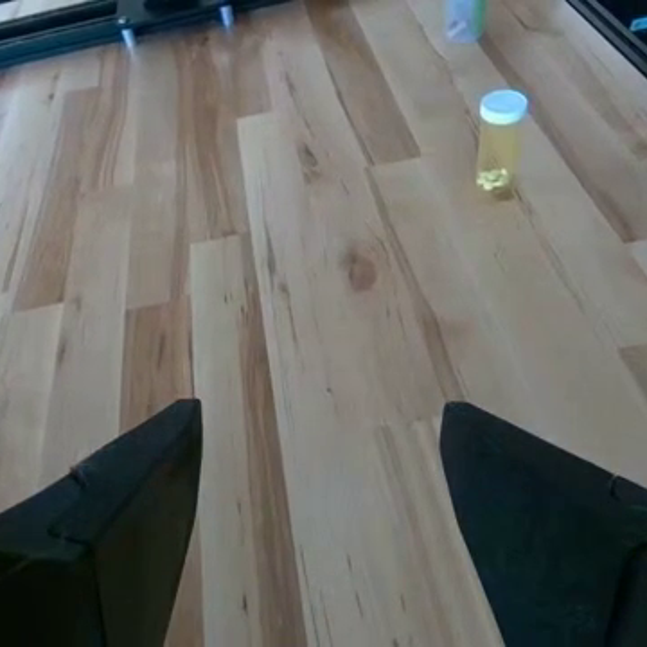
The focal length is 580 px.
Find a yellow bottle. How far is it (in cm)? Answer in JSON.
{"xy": [502, 105], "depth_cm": 34.9}
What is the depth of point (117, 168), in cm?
48.2
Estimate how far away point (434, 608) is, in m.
0.245
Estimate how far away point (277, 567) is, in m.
0.266
